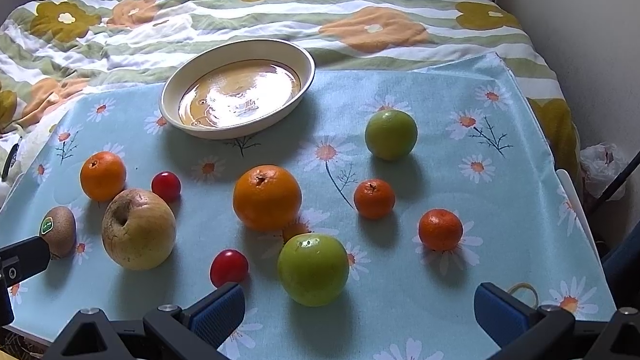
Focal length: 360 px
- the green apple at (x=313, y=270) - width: 53 mm
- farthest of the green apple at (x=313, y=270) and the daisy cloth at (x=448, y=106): The daisy cloth
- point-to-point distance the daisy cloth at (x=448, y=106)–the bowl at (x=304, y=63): 190 mm
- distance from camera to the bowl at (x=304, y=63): 433 mm
